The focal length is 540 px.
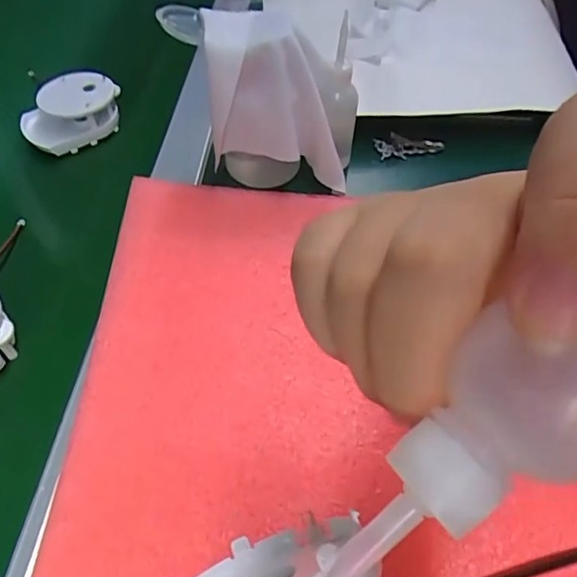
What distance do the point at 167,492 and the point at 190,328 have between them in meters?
0.096

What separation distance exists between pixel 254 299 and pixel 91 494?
5.57 inches

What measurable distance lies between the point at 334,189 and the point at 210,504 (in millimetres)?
242

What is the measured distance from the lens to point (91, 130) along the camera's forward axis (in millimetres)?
457

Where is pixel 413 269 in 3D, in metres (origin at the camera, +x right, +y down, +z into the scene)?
(0.022, -0.003, 0.097)

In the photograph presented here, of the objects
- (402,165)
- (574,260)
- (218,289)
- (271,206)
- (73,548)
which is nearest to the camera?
(574,260)

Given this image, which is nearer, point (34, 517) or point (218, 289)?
point (34, 517)

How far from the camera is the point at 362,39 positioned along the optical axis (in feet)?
1.626

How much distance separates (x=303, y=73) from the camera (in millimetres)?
365

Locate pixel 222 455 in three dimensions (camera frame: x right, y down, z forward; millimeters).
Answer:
(-34, 86, 281)

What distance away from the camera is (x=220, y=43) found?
0.340 meters

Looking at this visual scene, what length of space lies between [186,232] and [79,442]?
0.151 m

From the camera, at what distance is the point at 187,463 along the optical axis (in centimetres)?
27.8

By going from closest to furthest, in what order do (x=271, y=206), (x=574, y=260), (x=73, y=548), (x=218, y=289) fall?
(x=574, y=260), (x=73, y=548), (x=218, y=289), (x=271, y=206)

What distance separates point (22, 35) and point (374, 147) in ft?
2.011

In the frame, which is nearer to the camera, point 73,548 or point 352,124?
point 73,548

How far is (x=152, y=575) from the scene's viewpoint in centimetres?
24.4

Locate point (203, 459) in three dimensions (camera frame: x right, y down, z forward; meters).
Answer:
(-0.043, 0.088, 0.280)

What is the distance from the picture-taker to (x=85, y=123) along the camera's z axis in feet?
1.523

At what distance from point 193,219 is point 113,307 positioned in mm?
85

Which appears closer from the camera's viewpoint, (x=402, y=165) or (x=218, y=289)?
(x=218, y=289)

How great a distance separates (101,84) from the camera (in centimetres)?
46.5

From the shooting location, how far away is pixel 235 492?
0.267 meters
